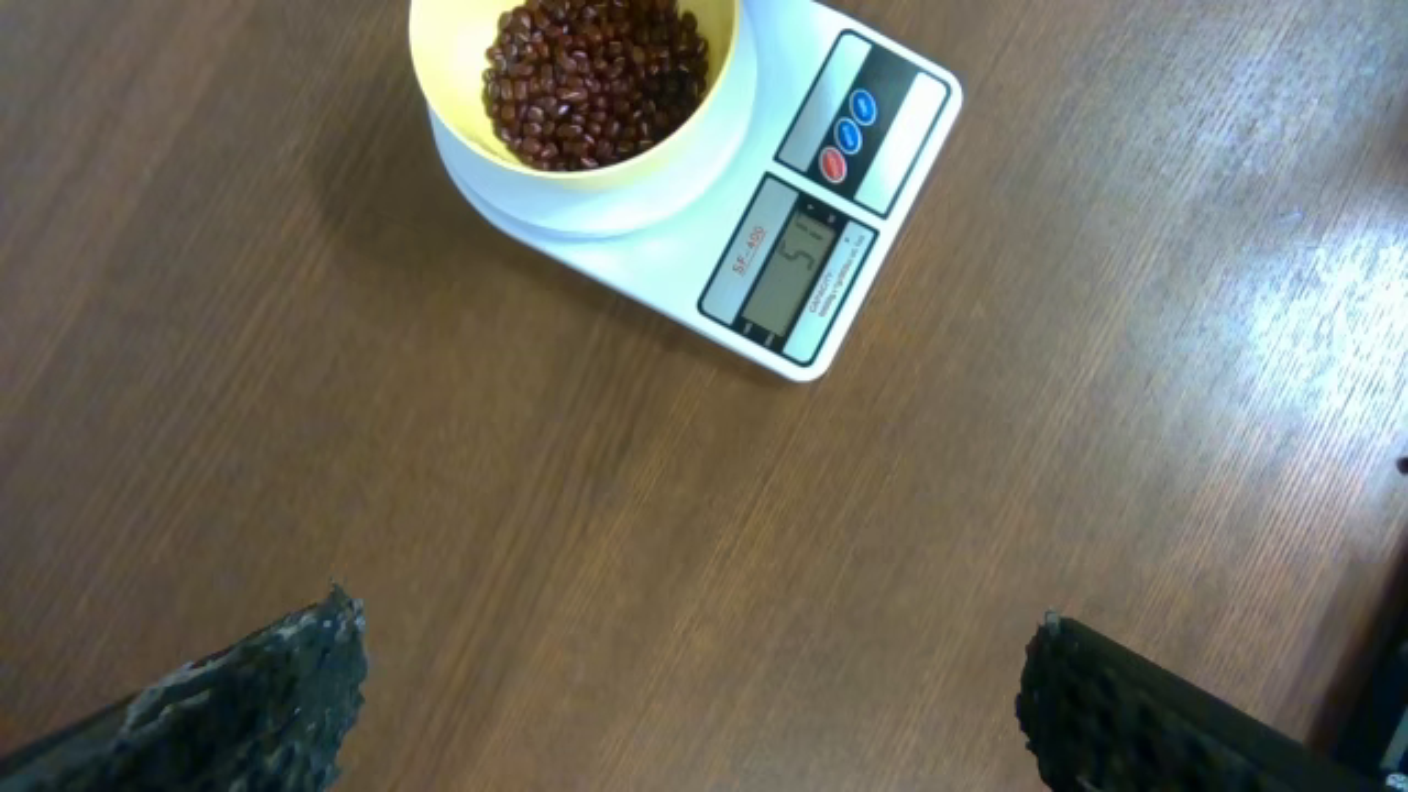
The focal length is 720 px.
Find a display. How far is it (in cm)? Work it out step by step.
Location: (804, 245)
Edge pixels: (763, 326), (815, 221)
Span in the image = √((815 - 763)² + (326 - 221)²) = 117 px
True span ≈ 5.1 cm
Distance = focal length · true span / span in the image = 720 · 5.1 / 117 = 31.4 cm
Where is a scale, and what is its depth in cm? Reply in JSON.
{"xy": [744, 240], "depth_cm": 30.6}
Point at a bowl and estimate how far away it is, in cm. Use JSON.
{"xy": [456, 56], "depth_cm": 27.7}
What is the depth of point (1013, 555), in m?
0.308
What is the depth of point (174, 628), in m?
0.331
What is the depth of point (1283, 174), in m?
0.314
